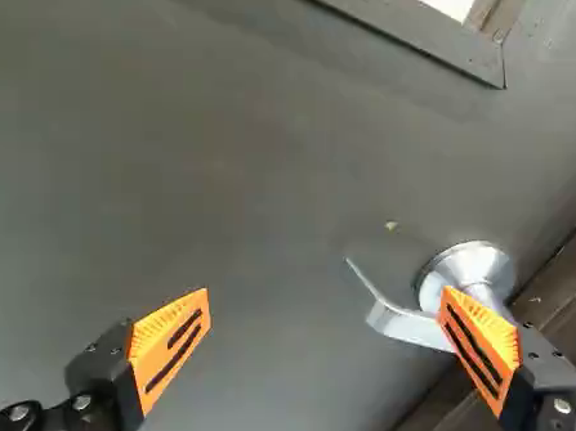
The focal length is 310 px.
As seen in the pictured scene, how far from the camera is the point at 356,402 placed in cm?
34.2

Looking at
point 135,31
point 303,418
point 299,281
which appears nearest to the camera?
point 135,31

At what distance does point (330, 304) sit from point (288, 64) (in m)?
0.191

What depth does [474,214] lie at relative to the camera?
0.224m

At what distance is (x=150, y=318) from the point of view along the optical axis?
0.487 ft

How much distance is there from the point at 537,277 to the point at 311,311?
20.3 cm

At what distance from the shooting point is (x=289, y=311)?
10.68 inches

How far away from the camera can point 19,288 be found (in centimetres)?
25.7

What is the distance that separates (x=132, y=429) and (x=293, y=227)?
0.147 meters

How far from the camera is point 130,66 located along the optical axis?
0.596 feet

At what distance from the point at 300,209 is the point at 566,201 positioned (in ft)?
0.675

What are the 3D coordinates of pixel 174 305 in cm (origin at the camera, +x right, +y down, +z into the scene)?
(-5.6, 4.5, 15.8)

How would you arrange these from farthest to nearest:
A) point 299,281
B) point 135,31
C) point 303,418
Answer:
1. point 303,418
2. point 299,281
3. point 135,31

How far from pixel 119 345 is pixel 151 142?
12.7 cm

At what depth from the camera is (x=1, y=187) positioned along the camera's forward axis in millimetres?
216

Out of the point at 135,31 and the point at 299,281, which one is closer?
the point at 135,31

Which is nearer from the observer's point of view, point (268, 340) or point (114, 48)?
point (114, 48)

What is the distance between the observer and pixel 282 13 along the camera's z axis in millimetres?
168

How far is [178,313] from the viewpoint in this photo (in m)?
0.156

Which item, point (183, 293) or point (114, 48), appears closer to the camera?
point (114, 48)

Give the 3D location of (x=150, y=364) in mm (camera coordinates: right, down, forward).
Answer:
(-57, 62, 131)

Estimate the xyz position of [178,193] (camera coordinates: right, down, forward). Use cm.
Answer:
(-7.4, -1.5, 21.8)

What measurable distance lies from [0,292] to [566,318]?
0.451m
